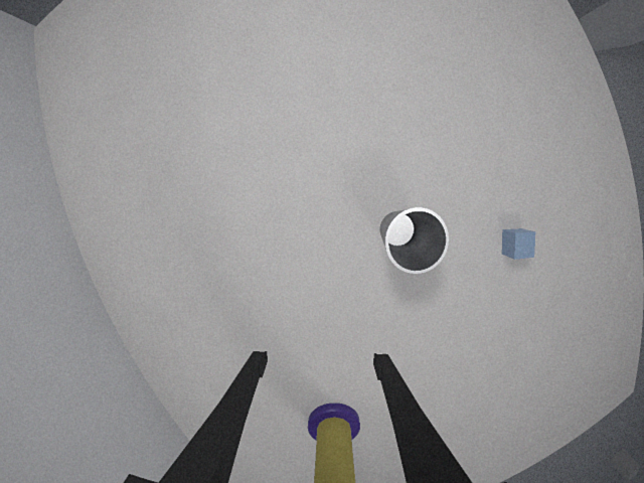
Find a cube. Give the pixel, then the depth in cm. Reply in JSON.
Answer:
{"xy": [518, 244], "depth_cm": 38.9}

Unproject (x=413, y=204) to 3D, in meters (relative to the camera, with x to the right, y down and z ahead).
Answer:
(0.127, -0.051, 0.422)

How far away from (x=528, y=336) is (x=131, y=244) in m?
0.691

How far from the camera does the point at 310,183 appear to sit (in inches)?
16.55

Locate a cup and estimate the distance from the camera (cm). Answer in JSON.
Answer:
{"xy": [415, 238], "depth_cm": 41.1}

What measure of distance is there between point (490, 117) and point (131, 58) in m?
0.579

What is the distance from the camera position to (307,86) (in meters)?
0.398

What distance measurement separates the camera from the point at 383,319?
0.450 m

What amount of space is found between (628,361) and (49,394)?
1.145m

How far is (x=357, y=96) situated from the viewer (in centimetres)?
39.9

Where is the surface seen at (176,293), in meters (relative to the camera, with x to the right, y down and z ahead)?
(-0.228, 0.081, 0.451)

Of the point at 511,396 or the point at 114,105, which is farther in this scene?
the point at 511,396

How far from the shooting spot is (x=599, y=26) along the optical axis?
2.474ft

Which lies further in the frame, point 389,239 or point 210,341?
point 210,341

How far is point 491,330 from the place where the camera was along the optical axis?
1.482 feet

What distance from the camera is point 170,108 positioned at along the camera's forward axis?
0.404m

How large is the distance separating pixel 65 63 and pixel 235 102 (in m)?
0.393

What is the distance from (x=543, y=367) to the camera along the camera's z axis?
0.465 m
